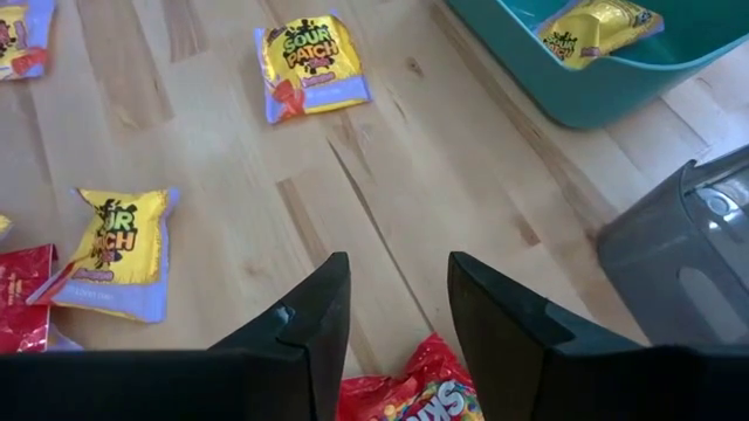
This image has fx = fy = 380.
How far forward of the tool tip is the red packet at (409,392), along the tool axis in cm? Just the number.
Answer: 4.7
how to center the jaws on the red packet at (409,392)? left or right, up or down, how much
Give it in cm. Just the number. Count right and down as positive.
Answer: +0.8, +9.5
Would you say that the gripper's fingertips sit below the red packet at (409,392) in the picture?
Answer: no
